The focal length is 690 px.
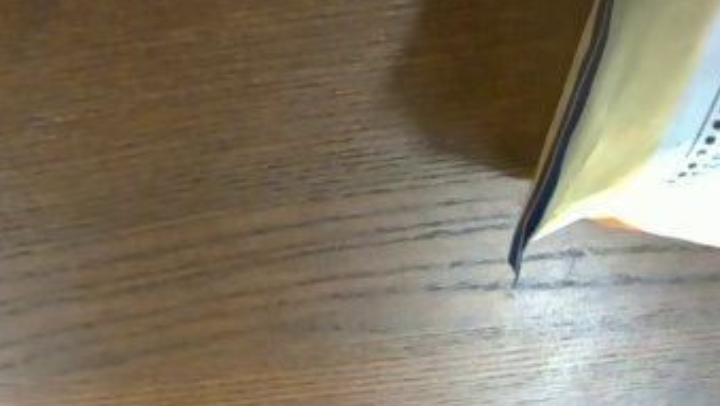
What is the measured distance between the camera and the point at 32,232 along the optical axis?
0.14m

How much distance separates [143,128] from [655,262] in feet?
0.43

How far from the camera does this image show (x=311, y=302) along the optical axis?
17.0cm

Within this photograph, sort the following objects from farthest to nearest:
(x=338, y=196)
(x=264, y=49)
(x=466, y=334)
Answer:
1. (x=466, y=334)
2. (x=338, y=196)
3. (x=264, y=49)

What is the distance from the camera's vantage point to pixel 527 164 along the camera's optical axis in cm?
16.3

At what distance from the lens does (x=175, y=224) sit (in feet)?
0.50

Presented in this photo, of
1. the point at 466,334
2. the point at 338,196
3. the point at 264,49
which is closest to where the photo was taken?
the point at 264,49

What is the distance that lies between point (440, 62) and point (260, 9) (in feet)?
0.13

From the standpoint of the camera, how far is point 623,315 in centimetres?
19.4

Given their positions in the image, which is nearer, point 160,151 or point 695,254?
point 160,151

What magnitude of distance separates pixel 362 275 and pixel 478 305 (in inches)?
1.32

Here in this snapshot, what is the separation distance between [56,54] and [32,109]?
0.042 feet

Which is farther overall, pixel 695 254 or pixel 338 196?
pixel 695 254

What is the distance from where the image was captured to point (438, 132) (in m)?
0.15

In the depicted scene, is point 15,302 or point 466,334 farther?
point 466,334

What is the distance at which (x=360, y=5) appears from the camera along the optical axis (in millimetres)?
137

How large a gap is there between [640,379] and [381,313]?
84 mm

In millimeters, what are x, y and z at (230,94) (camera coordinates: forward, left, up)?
(139, 27, 22)

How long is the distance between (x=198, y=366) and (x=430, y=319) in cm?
6.1

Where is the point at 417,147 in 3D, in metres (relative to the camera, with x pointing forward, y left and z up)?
(0.155, -0.012, 0.012)

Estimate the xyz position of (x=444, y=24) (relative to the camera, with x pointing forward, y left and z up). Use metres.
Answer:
(0.142, -0.016, 0.036)

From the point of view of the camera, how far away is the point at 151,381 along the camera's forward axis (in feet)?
0.57

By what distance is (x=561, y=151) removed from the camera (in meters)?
0.13
